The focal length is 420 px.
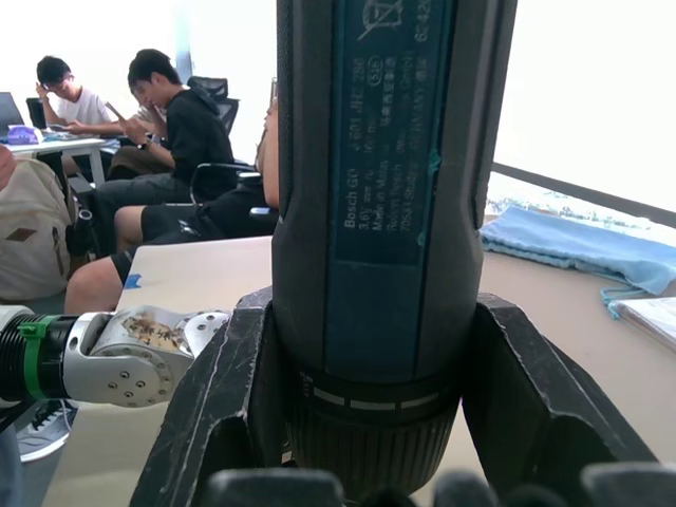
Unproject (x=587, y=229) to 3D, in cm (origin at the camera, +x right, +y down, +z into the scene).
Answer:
(42.1, -3.4, 70.4)

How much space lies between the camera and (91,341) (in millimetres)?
277

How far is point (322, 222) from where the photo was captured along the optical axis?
6.4 centimetres

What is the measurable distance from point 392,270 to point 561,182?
3.423 ft

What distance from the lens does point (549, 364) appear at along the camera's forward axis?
2.47 inches

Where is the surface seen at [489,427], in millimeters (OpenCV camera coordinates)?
(26, 30, 71)

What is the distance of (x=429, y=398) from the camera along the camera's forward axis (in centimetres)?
7.4

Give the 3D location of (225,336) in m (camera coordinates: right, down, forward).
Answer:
(-0.019, 0.015, 0.070)

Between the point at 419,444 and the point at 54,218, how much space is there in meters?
1.37

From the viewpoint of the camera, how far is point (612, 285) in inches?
21.82

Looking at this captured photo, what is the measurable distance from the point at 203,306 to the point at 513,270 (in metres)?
0.42

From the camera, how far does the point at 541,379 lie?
60 millimetres

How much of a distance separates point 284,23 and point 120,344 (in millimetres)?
263

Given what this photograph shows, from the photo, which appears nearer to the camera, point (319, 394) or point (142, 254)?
point (319, 394)

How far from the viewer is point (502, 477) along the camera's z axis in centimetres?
6.7

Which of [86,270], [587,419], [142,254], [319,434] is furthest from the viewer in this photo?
[86,270]

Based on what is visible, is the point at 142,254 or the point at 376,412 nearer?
the point at 376,412

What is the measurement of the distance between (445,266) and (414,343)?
0.01 metres

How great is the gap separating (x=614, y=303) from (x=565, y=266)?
114 millimetres

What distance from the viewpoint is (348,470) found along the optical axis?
8.0 centimetres

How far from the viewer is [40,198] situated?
3.786 feet

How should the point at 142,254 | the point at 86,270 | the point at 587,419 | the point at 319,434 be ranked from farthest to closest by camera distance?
the point at 86,270
the point at 142,254
the point at 319,434
the point at 587,419
